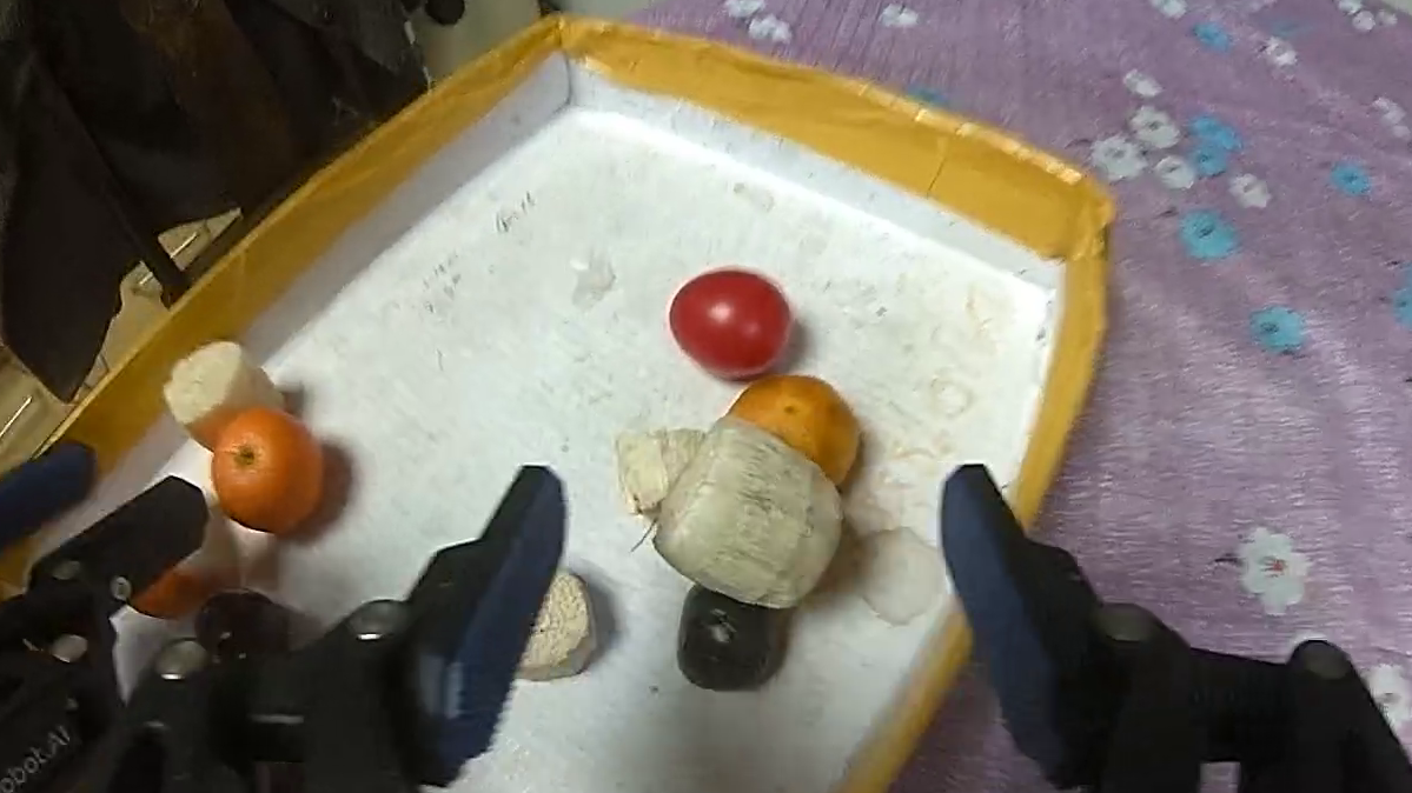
### Could you work out how the orange at (800, 411) must move to reach the red tomato at (728, 320), in terms of the camera's left/right, up/down and forward/back?
1.7 centimetres to the left; 1.9 centimetres up; 2.2 centimetres forward.

### Does the width of the red tomato at (728, 320) fall short of 5 centimetres? Yes or no?
Yes.

